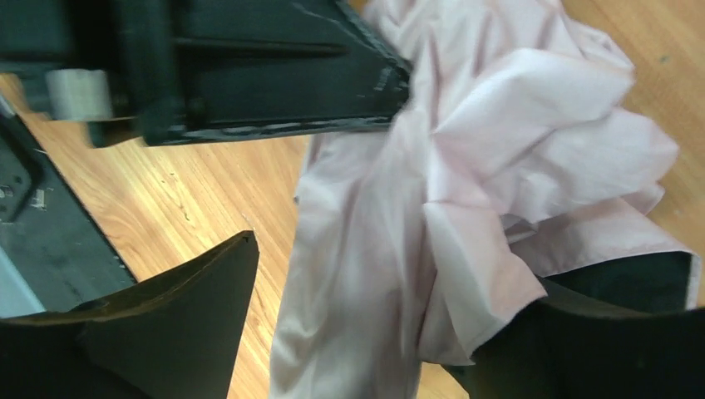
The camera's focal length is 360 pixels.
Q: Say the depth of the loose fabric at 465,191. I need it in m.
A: 0.102m
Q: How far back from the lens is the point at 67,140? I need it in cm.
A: 25.7cm
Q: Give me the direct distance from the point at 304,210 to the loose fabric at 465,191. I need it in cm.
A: 6.5cm
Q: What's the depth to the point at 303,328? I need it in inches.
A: 5.5in
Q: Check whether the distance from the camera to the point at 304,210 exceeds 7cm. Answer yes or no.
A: Yes
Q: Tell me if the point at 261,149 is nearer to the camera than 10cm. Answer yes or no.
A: No
